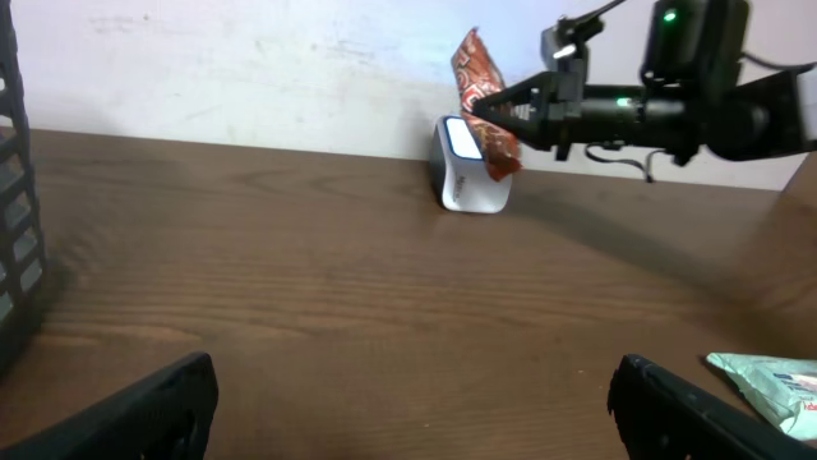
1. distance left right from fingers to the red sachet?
right: 7.1 cm
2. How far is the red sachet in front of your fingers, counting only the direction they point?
roughly 38.4 cm
